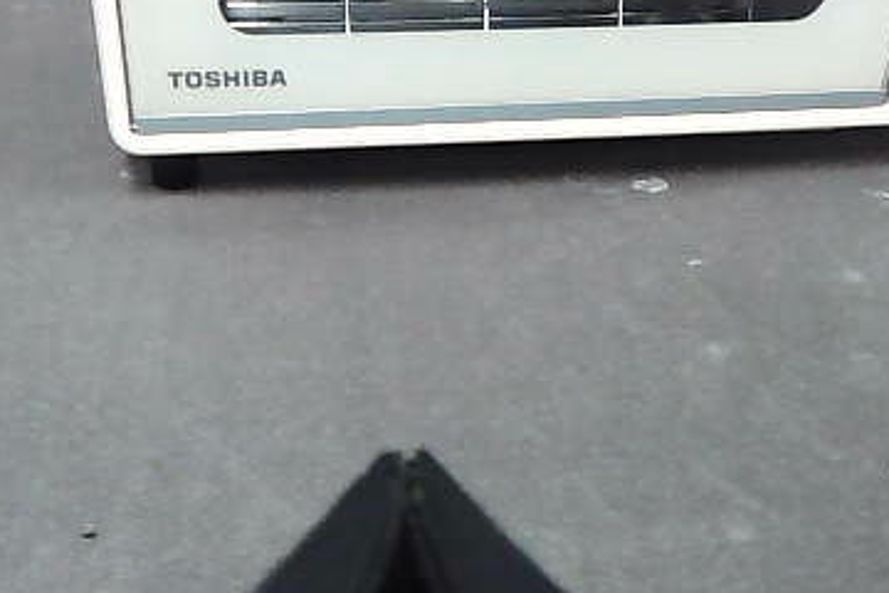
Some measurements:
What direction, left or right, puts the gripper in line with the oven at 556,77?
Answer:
Right.
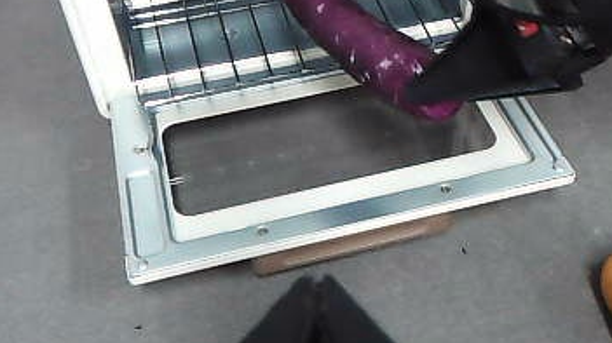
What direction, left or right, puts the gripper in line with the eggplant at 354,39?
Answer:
Right.
